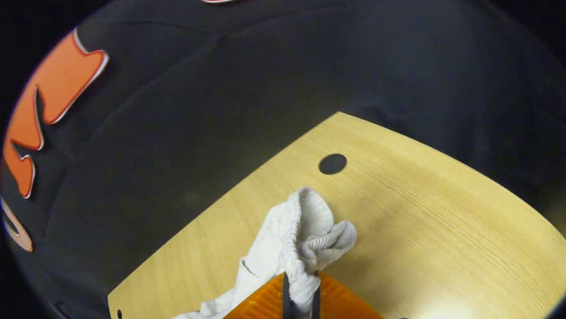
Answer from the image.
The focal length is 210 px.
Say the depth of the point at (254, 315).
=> 6.8 centimeters.
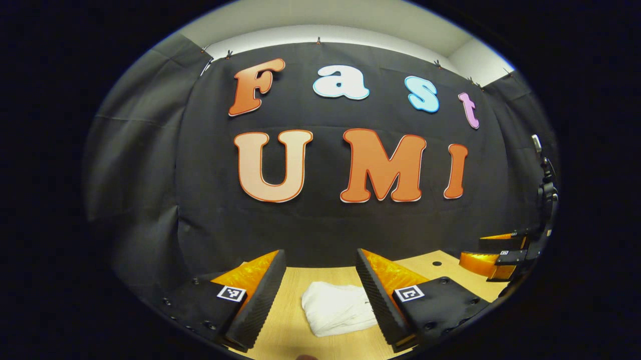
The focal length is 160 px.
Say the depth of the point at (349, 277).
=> 60.2 centimeters.
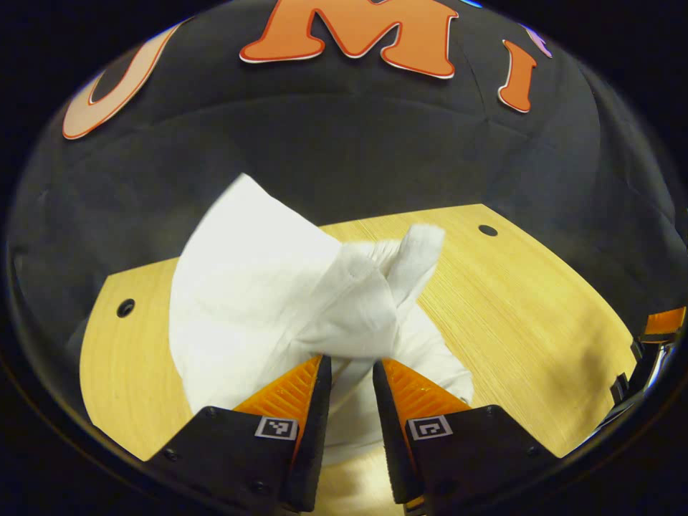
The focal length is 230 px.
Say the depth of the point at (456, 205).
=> 56.8 centimeters.
